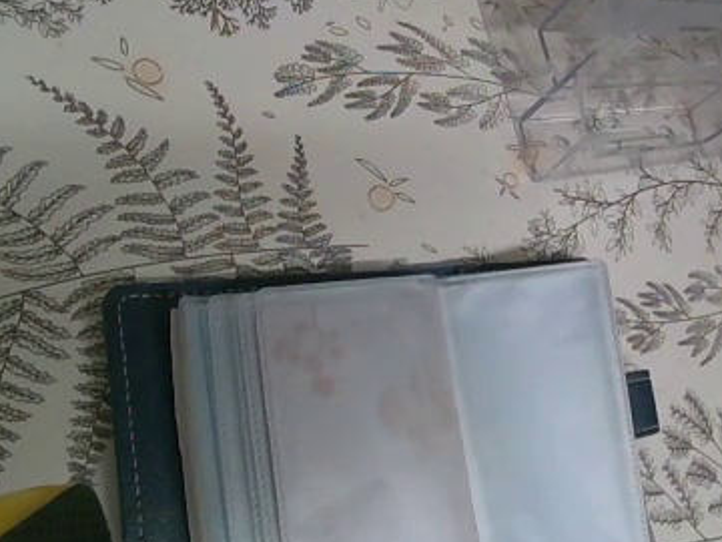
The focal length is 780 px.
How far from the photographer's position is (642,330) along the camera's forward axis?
0.910ft

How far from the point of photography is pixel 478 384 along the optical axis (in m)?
0.22

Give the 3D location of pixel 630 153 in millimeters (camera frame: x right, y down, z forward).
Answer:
(106, -46, 295)

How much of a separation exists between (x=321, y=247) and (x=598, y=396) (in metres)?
0.10

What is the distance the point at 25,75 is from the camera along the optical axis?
0.648 feet

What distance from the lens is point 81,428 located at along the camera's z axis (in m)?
0.19

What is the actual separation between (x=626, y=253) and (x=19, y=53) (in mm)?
205

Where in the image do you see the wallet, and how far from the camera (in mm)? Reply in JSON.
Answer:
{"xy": [404, 492], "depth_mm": 205}

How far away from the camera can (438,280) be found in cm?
22.6

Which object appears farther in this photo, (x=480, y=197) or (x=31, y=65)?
(x=480, y=197)

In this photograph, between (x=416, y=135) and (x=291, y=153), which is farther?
(x=416, y=135)

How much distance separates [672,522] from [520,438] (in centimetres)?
8.7

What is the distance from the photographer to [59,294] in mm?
191

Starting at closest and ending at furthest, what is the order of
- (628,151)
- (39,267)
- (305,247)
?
1. (39,267)
2. (305,247)
3. (628,151)

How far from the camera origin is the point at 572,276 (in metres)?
0.24

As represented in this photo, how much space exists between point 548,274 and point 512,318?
0.02 m

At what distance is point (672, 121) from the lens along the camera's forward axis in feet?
1.02

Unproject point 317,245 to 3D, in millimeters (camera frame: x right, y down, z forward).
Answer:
(-12, -7, 224)
